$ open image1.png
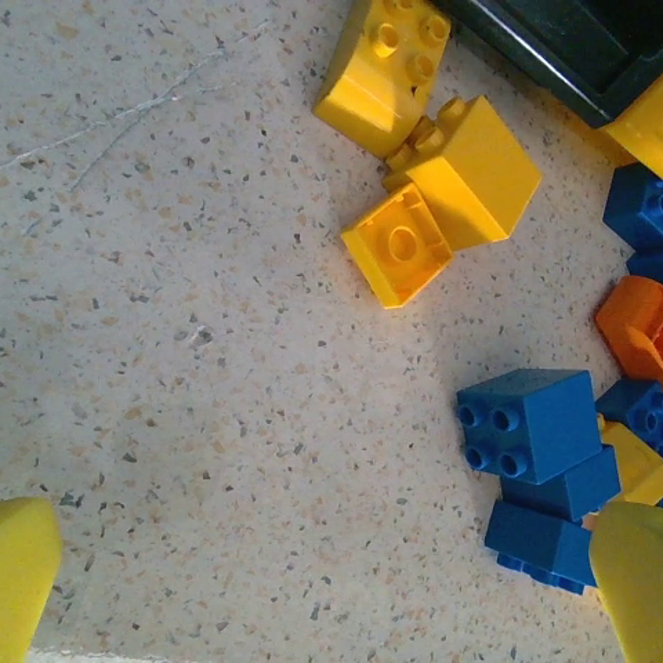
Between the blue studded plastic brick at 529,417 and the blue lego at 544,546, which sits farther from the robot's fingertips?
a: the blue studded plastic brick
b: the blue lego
b
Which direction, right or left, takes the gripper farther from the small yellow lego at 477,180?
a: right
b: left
b
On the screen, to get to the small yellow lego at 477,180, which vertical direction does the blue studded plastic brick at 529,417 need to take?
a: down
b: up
b
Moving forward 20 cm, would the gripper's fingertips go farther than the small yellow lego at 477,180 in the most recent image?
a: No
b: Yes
b
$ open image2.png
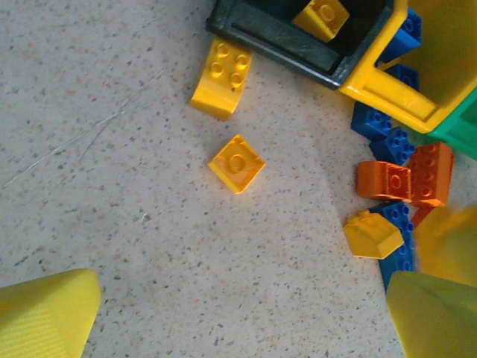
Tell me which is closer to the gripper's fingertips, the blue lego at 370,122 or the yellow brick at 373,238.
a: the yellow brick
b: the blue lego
a
